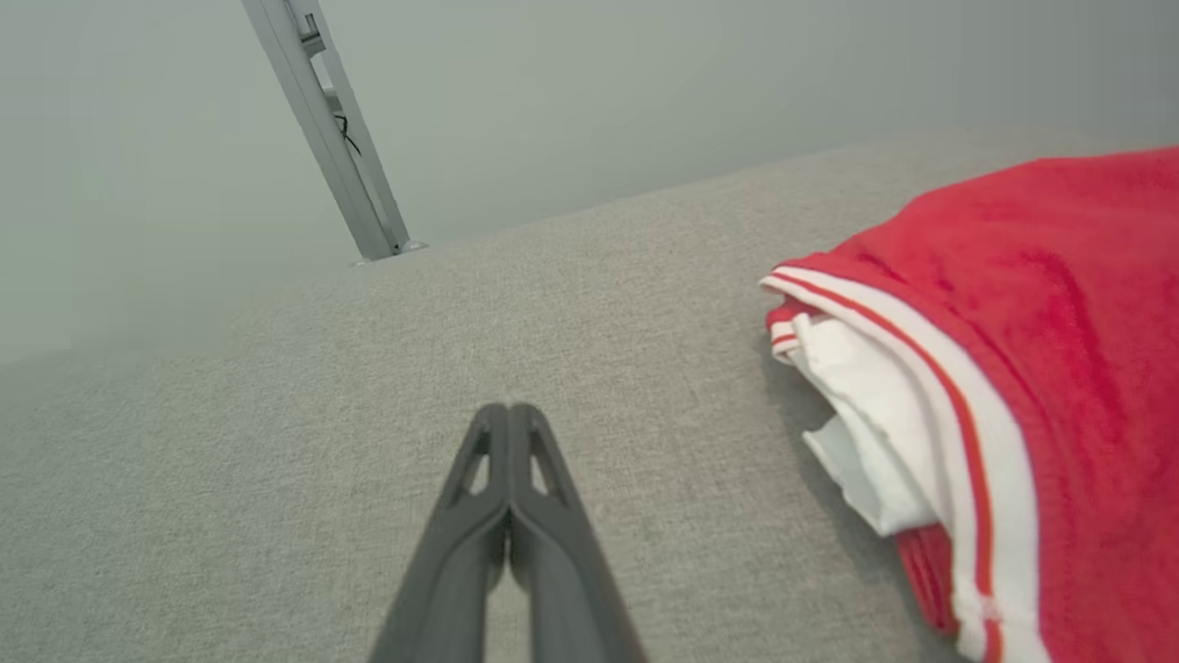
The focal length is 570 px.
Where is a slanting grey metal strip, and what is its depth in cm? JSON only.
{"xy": [331, 129], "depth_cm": 63.4}
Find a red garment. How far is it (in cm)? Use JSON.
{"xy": [1112, 359], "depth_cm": 12.4}
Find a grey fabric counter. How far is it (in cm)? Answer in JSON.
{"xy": [99, 536], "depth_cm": 24.3}
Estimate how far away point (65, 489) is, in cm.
27.7
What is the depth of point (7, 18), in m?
0.549
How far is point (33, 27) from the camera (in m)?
0.556
